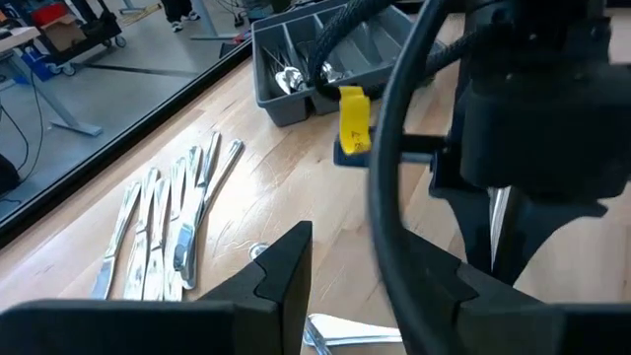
the spot at (523, 49) range from camera = 13 centimeters
the spot at (24, 182) to the spot at (327, 203) dist = 262 centimeters
the spot at (24, 182) camera range = 207 centimeters
d(the spot at (175, 254), the spot at (372, 56)) = 38 centimeters
